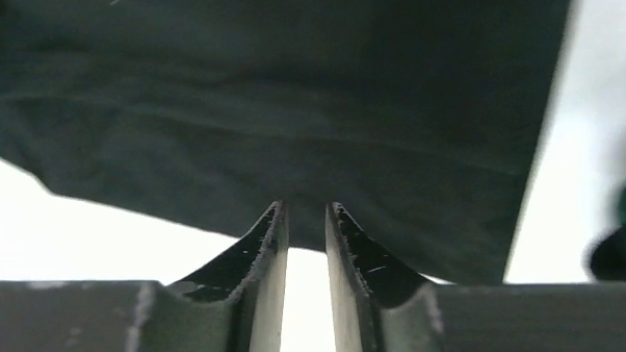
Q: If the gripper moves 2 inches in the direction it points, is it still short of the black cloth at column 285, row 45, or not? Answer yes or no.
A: yes
